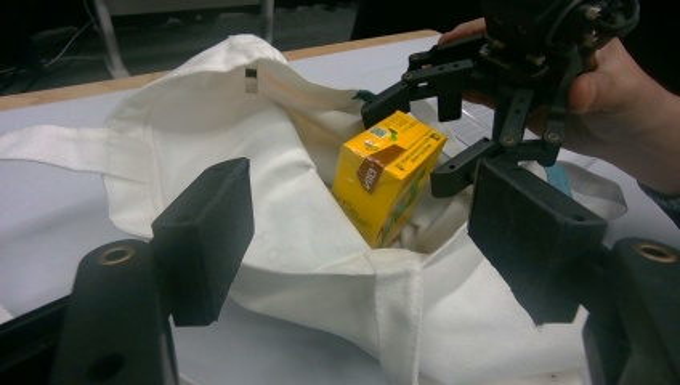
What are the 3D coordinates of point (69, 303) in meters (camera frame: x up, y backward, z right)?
(-0.019, -0.059, -0.046)

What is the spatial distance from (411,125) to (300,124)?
90 mm

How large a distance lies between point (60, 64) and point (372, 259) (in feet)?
6.200

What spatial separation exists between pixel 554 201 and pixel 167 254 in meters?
0.085

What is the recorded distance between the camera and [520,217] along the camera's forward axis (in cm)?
8.1

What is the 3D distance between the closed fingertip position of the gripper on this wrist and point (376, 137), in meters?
0.106

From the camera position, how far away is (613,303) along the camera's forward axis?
6.4 centimetres

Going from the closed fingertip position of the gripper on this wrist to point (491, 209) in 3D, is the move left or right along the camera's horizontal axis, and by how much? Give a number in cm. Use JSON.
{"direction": "right", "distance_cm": 3.5}

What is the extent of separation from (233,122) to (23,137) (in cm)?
11.8

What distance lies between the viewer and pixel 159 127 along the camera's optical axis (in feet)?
0.709

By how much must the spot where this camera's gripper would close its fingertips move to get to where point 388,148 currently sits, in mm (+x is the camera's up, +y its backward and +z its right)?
(21, -95, 24)

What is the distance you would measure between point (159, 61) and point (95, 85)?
142.3 cm

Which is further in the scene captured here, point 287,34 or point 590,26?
point 287,34

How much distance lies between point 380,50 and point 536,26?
43.2 cm

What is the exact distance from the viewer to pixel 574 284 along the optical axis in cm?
7.4

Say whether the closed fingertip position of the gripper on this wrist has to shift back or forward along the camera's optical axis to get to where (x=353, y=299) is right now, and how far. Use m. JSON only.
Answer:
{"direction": "forward", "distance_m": 0.071}

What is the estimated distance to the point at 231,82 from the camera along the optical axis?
0.241m

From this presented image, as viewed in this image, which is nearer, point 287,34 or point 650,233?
point 650,233

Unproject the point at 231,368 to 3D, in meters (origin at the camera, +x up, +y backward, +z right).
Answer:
(-0.103, -0.204, -0.064)

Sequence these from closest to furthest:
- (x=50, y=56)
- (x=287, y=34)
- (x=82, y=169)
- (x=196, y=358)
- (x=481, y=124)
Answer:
1. (x=82, y=169)
2. (x=196, y=358)
3. (x=481, y=124)
4. (x=50, y=56)
5. (x=287, y=34)

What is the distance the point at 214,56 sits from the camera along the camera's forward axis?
0.195 metres

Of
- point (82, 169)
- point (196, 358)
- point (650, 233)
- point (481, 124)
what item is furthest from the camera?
point (481, 124)

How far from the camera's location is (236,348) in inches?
8.36

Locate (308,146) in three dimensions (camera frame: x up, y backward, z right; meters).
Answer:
(0.038, -0.286, -0.026)

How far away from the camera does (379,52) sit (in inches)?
23.46

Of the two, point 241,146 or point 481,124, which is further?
point 481,124

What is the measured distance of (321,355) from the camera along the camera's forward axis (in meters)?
0.219
